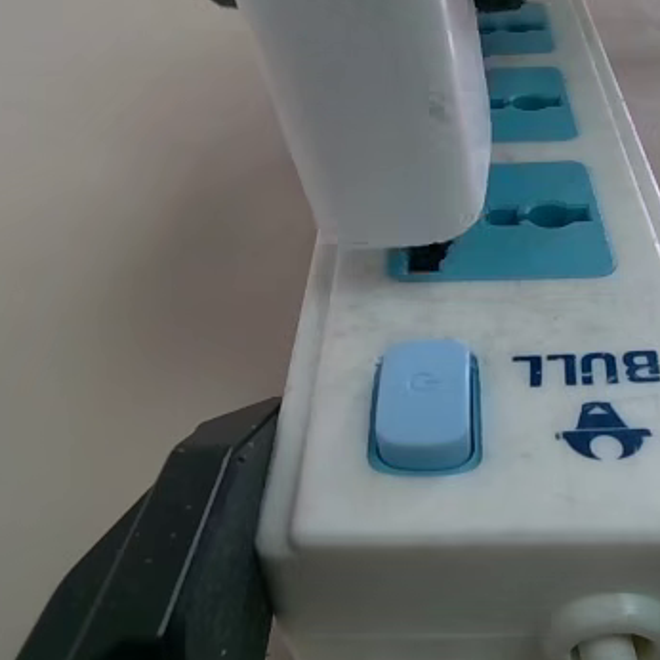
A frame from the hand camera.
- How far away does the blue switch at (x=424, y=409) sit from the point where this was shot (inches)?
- 3.4 inches
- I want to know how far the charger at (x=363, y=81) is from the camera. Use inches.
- 3.2 inches
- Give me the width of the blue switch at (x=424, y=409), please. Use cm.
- 1.2 centimeters
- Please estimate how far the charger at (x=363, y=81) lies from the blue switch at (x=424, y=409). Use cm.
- 3.7 centimeters
